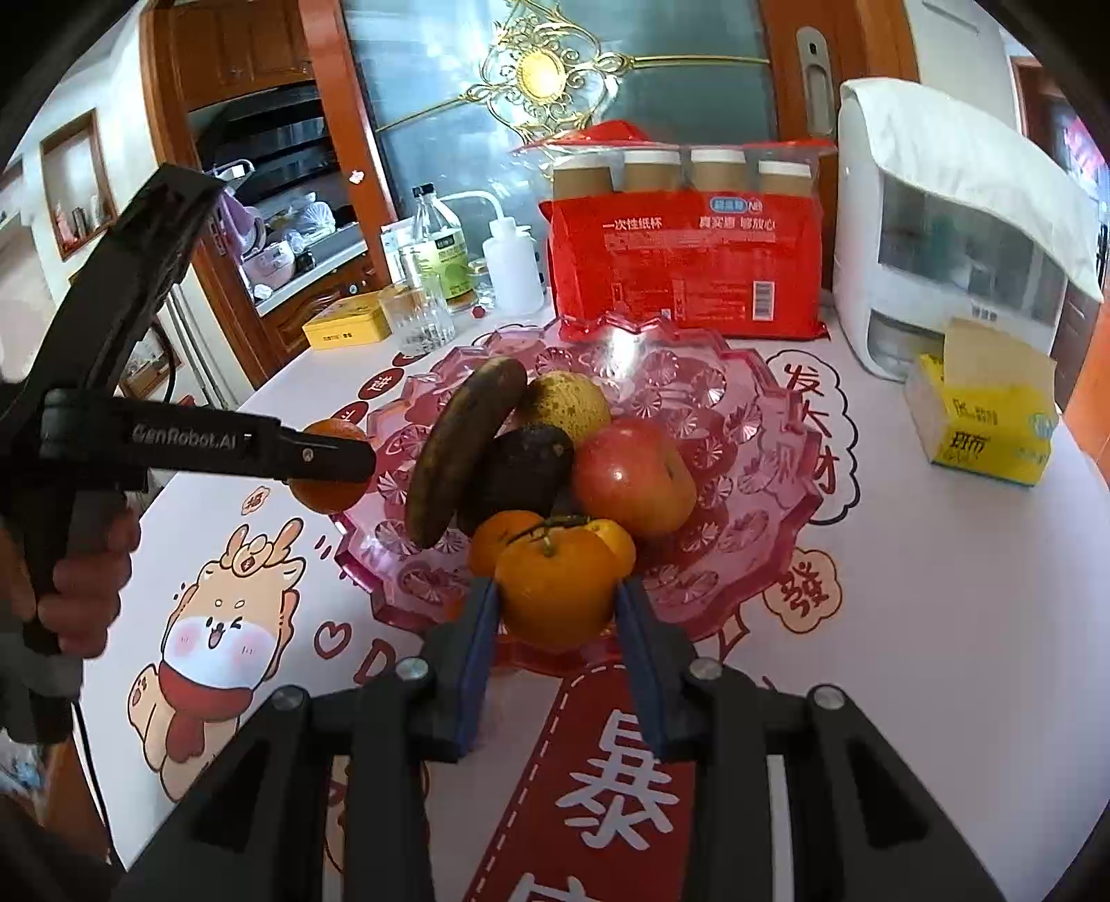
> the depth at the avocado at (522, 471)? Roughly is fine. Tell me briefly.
About 218 millimeters from the camera.
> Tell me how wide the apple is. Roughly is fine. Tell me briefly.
57 millimeters, roughly.
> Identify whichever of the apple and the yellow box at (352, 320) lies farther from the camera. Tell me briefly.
My answer is the yellow box.
